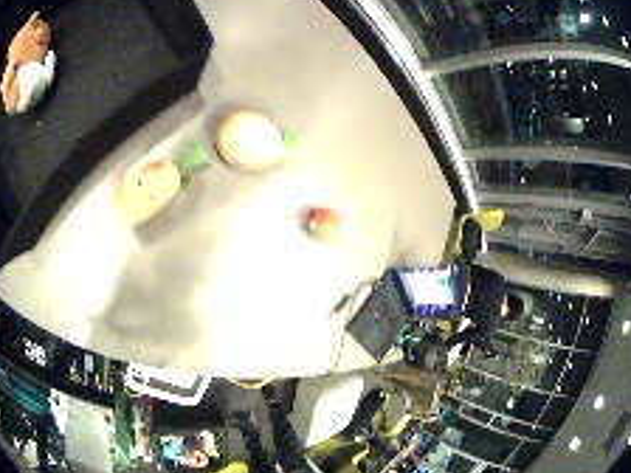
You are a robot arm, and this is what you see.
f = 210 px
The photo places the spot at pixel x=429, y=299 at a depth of 727 millimeters.
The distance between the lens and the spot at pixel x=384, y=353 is 795 millimeters.
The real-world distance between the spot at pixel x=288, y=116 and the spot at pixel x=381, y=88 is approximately 369 millimeters.
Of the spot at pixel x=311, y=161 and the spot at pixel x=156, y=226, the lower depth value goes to the spot at pixel x=156, y=226.
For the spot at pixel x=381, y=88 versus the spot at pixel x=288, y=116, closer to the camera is the spot at pixel x=288, y=116.
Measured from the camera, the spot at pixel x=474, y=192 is 2607 millimeters away.
